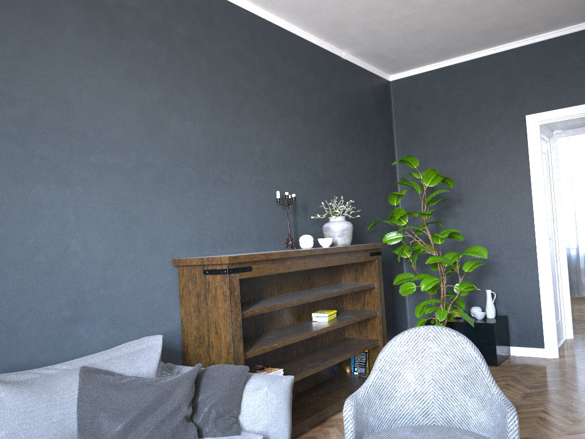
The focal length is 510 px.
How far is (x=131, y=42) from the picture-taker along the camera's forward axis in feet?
9.42

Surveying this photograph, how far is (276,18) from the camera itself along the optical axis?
13.1ft

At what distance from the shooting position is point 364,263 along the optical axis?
169 inches

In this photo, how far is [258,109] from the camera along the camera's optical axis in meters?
3.74

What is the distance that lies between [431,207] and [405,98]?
1225 mm

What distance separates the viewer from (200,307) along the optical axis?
288 centimetres

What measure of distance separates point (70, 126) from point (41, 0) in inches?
24.0

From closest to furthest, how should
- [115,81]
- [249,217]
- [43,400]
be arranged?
1. [43,400]
2. [115,81]
3. [249,217]

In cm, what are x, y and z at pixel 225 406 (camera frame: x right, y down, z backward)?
(-29, 78, -220)

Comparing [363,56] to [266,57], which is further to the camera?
[363,56]

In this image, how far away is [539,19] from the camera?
4.36 m

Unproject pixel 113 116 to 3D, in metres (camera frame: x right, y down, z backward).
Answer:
(-0.97, -0.60, -2.74)

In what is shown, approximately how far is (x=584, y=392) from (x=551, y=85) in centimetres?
272

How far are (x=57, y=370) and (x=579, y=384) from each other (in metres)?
3.67

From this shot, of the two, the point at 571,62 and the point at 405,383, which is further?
the point at 571,62

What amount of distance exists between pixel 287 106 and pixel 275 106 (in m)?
0.17

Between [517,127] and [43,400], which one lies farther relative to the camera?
[517,127]

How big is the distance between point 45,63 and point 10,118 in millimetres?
349

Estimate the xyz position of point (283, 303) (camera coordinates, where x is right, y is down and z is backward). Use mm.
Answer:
(-59, 474, -3179)

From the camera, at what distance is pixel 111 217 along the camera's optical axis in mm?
2686

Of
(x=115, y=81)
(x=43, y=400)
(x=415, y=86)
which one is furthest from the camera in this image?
(x=415, y=86)

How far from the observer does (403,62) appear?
5.22 m

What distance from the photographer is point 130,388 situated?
6.69 ft
